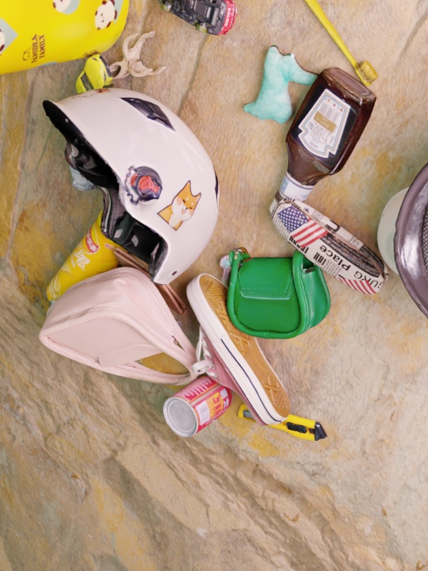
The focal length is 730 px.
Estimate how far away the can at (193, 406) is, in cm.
109.1
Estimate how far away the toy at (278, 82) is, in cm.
87.9
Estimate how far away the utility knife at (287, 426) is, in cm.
106.7
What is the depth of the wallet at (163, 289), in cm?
107.3
